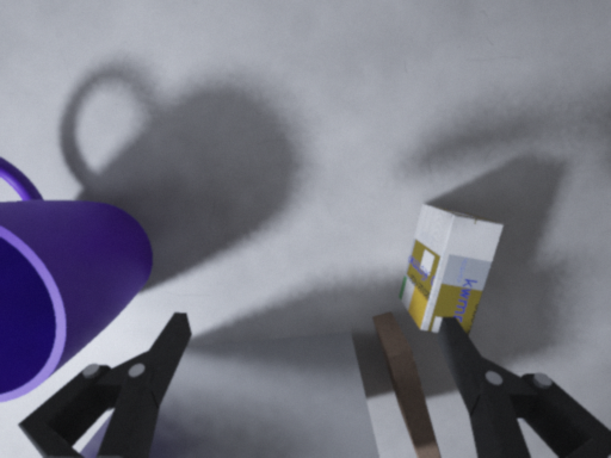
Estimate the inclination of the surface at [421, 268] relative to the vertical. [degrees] 0
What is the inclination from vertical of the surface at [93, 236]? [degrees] 3
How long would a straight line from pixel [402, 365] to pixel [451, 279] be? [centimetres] 5.8
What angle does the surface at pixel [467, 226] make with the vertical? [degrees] 90
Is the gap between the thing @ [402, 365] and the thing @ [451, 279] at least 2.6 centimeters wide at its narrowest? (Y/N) N
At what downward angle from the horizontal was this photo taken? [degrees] 79
